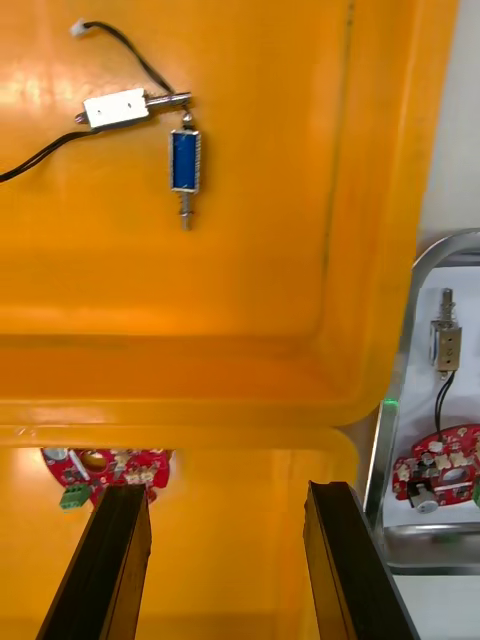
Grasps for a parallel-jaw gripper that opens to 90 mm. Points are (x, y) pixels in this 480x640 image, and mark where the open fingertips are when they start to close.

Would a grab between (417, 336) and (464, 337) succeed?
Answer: Yes

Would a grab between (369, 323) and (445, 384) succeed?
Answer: No

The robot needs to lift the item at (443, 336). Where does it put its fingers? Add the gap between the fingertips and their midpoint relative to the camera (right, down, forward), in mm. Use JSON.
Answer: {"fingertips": [[412, 340], [468, 336]], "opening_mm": 37, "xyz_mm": [136, 18, 252]}

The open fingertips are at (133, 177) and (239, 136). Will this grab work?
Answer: Yes

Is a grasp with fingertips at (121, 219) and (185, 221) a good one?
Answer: No

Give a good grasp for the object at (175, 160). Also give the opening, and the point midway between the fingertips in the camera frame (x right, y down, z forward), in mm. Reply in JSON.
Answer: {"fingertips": [[152, 181], [218, 184]], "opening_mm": 36, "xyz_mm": [-24, -69, 214]}

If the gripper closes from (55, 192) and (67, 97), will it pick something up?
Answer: No

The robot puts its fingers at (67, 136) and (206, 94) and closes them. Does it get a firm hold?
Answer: Yes

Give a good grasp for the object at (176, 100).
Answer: [[123, 71], [142, 148]]

